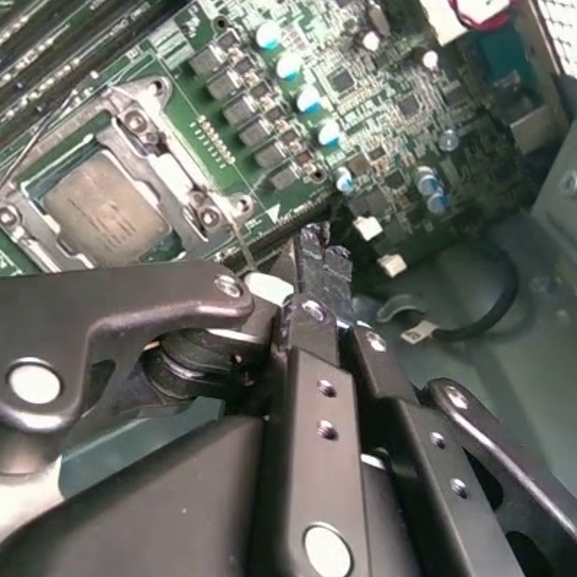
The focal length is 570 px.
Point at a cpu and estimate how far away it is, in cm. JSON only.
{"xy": [100, 208], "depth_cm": 22.9}
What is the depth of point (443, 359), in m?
0.203
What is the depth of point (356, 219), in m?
0.225
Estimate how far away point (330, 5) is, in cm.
19.7
